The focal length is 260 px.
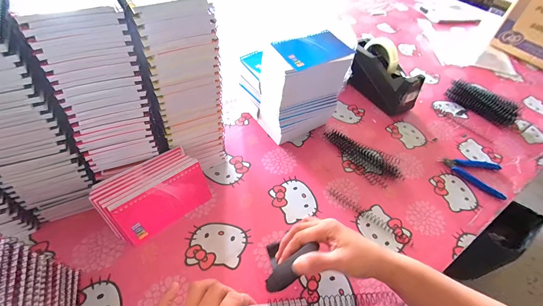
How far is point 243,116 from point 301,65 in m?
0.212

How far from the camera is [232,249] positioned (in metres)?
0.393

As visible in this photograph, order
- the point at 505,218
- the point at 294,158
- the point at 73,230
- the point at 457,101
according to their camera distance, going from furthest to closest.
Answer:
1. the point at 505,218
2. the point at 457,101
3. the point at 294,158
4. the point at 73,230

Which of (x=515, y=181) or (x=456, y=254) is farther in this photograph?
(x=515, y=181)

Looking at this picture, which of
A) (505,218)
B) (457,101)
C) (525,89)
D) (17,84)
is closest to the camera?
(17,84)

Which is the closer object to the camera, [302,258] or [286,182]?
[302,258]

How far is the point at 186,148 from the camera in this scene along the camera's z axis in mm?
428

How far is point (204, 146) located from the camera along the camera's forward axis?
0.445 metres

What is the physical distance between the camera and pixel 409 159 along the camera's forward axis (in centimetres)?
53.5

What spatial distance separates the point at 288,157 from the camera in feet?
1.695

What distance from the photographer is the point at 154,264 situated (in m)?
0.370

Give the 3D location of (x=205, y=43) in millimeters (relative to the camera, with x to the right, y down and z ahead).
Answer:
(-83, -138, 330)

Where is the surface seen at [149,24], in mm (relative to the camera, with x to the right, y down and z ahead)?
(-133, -139, 284)

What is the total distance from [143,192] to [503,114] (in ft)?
2.514

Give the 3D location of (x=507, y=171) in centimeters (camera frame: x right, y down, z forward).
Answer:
(47.8, 3.8, 52.9)

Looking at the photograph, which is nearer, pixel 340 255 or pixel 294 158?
pixel 340 255

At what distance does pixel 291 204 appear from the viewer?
0.450 meters

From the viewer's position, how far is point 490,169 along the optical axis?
1.712 feet

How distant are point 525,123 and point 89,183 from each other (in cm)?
92.5

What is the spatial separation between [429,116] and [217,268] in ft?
1.932

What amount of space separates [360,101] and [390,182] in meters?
0.247

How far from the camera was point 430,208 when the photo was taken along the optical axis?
0.461 metres

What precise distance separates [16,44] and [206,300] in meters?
0.305
